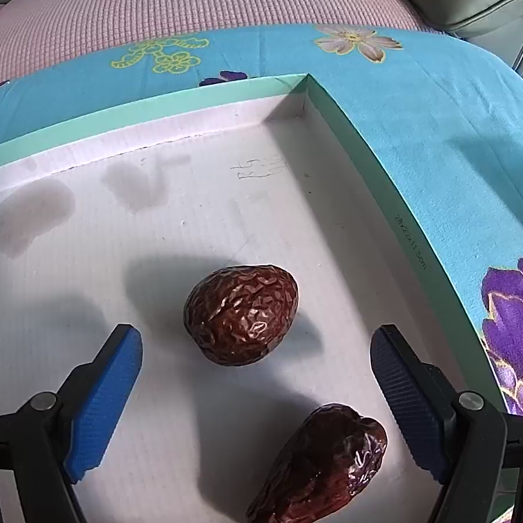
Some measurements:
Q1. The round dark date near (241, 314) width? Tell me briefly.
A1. The round dark date near (241, 314): about 1.5 inches.

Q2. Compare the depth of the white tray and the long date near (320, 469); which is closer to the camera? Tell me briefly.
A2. It looks like the long date is nearer.

